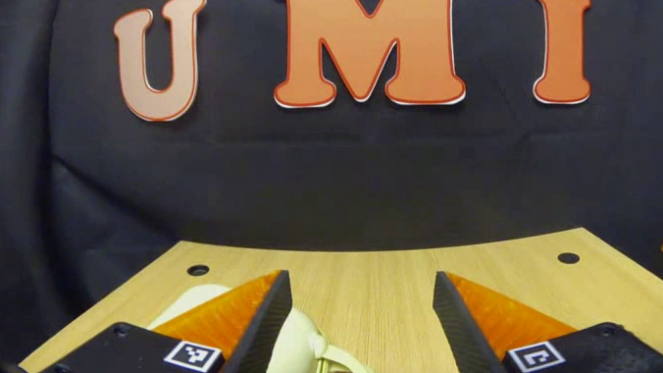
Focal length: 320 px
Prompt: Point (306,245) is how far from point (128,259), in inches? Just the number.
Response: 26

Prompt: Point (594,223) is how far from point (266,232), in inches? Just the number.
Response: 32

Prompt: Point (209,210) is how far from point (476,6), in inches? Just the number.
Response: 29

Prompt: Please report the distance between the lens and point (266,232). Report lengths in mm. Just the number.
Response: 705

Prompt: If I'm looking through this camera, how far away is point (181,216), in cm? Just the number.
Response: 73

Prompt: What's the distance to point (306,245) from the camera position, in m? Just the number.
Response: 0.71

